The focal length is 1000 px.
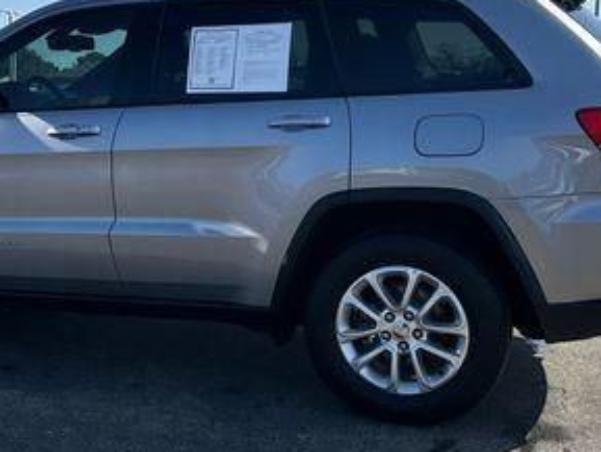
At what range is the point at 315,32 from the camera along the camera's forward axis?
14.6 feet

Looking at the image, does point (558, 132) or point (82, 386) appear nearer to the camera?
point (558, 132)

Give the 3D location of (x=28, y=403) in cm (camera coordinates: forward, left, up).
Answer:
(462, 128, -83)

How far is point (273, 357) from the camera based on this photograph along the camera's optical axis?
17.8ft

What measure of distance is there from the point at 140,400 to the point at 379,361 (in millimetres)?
1155

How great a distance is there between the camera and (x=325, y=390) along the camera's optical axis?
16.0 feet

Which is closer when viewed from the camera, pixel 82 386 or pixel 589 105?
pixel 589 105

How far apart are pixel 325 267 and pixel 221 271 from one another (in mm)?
473

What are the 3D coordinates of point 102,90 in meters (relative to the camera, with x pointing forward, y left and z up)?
(4.70, 0.94, 0.64)

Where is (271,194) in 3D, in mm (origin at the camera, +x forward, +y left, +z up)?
(4357, 129, 136)

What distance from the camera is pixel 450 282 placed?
13.9 ft

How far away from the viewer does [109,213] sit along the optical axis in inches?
182

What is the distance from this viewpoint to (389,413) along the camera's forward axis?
435 cm

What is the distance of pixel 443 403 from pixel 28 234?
210 cm

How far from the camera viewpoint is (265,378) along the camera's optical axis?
16.6 feet

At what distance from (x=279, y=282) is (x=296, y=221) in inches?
11.3

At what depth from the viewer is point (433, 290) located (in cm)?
430

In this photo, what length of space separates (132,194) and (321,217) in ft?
2.99

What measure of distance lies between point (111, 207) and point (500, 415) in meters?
2.00

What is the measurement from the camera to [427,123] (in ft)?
13.8
